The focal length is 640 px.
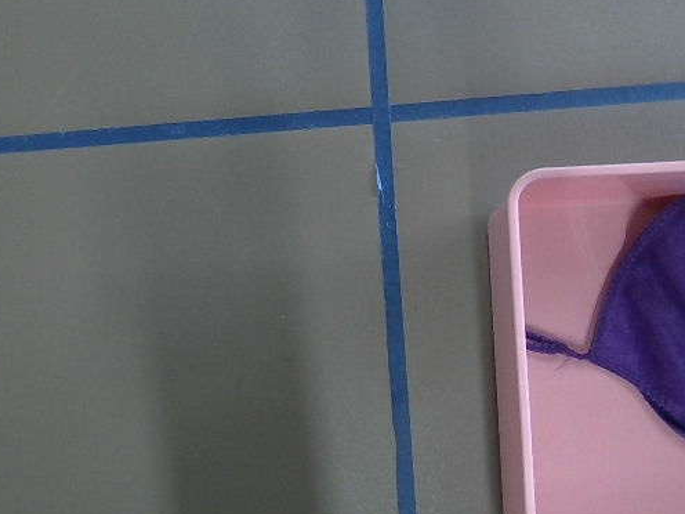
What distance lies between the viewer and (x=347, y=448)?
0.376 metres

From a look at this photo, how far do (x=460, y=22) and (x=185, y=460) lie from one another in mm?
303

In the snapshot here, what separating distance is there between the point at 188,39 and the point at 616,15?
249 millimetres

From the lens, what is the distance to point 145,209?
378mm

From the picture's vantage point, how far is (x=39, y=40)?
379 mm

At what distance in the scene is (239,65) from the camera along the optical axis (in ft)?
1.225

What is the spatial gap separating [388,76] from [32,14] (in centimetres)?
21.9

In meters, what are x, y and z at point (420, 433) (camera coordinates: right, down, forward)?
(0.045, 0.102, 0.374)

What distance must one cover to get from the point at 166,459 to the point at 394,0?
0.301 m

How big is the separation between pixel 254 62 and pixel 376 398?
0.687 feet

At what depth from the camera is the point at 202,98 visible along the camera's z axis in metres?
0.375

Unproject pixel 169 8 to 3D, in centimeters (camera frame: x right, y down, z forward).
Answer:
(-10.3, -14.8, 37.4)

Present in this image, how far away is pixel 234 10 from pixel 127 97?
82 mm

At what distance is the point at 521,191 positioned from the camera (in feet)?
0.882

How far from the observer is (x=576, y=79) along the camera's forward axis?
1.197ft

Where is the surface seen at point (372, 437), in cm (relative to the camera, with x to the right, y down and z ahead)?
(1.7, 10.5, 37.5)

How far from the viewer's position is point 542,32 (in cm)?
36.5

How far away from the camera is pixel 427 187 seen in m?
0.370
